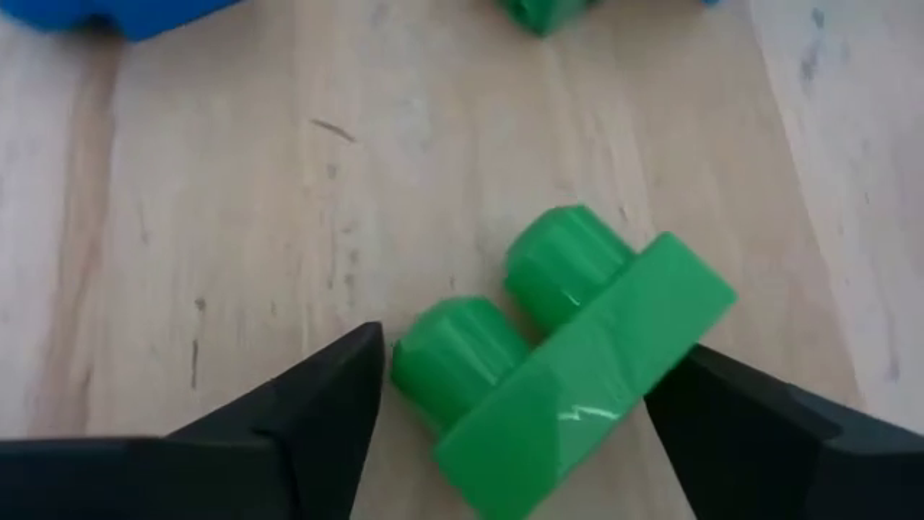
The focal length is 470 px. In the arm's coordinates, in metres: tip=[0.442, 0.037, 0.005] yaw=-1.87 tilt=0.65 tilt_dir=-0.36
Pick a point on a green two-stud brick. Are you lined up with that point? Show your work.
Green two-stud brick: pixel (563, 360)
Going straight down, the gripper lands at: (510, 341)
Offset right in the image ≈ 0.005 m
Offset up in the image ≈ -0.006 m
Image right, in the arm's axes = (cos(yaw), sin(yaw)) = (cos(-1.87), sin(-1.87)) = (-0.295, -0.956)
Image up, in the arm's axes = (-sin(yaw), cos(yaw)) = (0.956, -0.295)
Move = offset right × image right + offset up × image up = 0.005 × (-0.295, -0.956) + (-0.006) × (0.956, -0.295) = (-0.007, -0.003) m
New position = tip + move = (0.442, 0.037) + (-0.007, -0.003) = (0.435, 0.034) m
Distance to move = √((-0.007)² + (-0.003)²) = 0.008 m
Lined up (within 0.02 m)? 0.008 < 0.02, so yes
